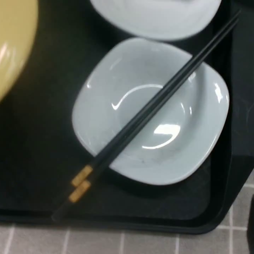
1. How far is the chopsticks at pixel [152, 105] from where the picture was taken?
27.1 cm
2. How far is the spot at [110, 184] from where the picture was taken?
28.8 cm
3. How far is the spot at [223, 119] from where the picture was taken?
26.8 cm
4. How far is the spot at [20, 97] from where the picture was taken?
31.3 cm
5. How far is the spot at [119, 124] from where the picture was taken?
29.1 cm
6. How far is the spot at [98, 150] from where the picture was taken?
27.7 cm
